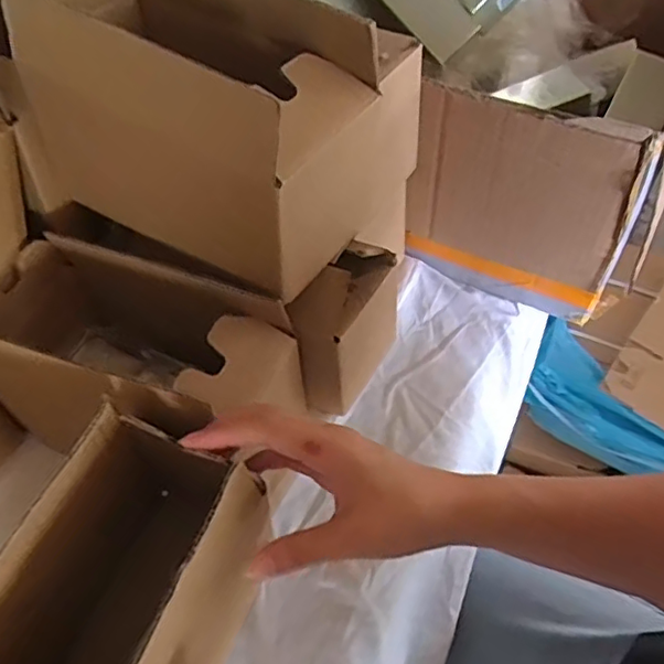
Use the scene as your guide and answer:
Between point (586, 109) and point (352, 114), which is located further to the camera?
point (586, 109)

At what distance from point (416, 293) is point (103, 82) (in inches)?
13.98

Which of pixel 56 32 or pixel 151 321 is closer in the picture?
pixel 56 32

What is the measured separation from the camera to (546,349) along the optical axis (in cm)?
87.3

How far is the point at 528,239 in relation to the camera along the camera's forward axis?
538 mm

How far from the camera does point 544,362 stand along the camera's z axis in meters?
0.878

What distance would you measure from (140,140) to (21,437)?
280 millimetres

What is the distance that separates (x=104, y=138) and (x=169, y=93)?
78 millimetres

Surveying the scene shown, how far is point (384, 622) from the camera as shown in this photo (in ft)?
1.506

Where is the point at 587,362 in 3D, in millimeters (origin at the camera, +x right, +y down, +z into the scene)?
(352, 42, 852)

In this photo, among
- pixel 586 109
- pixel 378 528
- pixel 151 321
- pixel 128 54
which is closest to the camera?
pixel 128 54

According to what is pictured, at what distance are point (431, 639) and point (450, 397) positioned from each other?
0.197m

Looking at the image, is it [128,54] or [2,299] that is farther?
[2,299]

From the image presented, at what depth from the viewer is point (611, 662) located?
1.623 ft

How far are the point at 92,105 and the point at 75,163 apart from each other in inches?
2.76

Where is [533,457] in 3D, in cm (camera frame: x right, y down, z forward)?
(33.2, 20.6, 103.6)

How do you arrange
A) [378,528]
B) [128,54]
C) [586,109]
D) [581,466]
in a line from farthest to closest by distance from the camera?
[581,466] → [586,109] → [378,528] → [128,54]

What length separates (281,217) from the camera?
1.124 ft

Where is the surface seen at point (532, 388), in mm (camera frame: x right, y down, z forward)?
(296, 84, 925)

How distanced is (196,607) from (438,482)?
0.454 feet

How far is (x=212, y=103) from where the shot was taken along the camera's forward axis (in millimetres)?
305

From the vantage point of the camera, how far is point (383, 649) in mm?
454

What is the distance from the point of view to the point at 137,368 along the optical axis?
506mm
